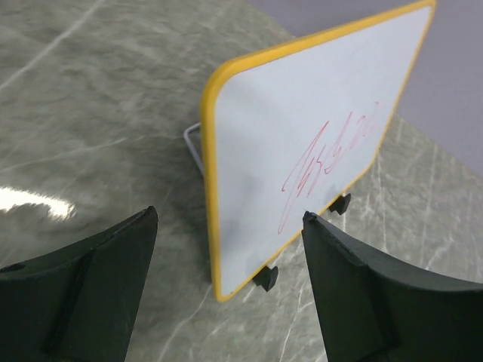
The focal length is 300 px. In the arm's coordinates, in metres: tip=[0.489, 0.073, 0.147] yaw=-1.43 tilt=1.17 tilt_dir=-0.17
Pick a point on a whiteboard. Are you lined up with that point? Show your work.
Whiteboard: at (297, 112)
Spot straight below the gripper: (145, 225)
Offset right in the picture: about 0.056 m
Offset up in the picture: about 0.073 m
Picture right, in the arm's axes = (cos(yaw), sin(yaw)) = (cos(-1.43), sin(-1.43)) = (0.140, -0.990)
Picture up, in the arm's axes = (-sin(yaw), cos(yaw)) = (0.990, 0.140)
Move = offset right * picture right + offset up * picture up = 0.056 * (0.140, -0.990) + 0.073 * (0.990, 0.140) = (0.080, -0.045) m
Target = tip + move = (0.489, 0.073) + (0.080, -0.045) = (0.569, 0.028) m
Length of the move = sqrt(0.080^2 + (-0.045)^2) = 0.092 m
Lined up (within 0.02 m)? 0.092 >= 0.02, so no
